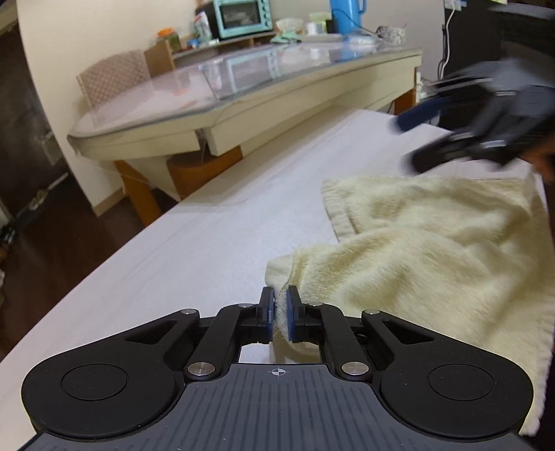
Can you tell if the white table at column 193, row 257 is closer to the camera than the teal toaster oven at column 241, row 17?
Yes.
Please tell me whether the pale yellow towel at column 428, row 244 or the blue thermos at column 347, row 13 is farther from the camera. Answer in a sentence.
Of the pale yellow towel at column 428, row 244 and the blue thermos at column 347, row 13, the camera is farther from the blue thermos.
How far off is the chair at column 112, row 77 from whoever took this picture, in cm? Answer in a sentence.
The camera is separated from the chair at column 112, row 77 by 109.5 centimeters.
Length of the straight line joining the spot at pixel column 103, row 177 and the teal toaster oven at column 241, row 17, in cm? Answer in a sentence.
Measured point to point, the spot at pixel column 103, row 177 and the teal toaster oven at column 241, row 17 are 141.8 centimeters apart.
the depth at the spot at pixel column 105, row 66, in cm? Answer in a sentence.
Relative to the camera, the spot at pixel column 105, row 66 sits at a depth of 103.9 centimeters.
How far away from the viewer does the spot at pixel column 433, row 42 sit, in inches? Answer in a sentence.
The depth of the spot at pixel column 433, row 42 is 30.8 inches.
